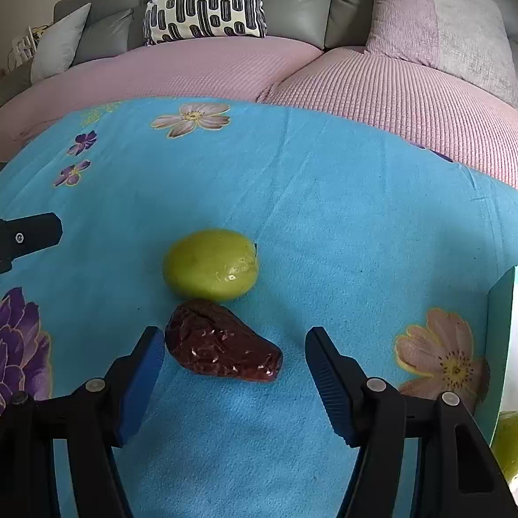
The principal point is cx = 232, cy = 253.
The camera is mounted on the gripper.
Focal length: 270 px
Suppose the camera sits at the origin with axes x right, y down, z forward. Where, in centimeters, is the wrinkled brown date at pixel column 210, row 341?
[-0.9, 3.3, 10.7]
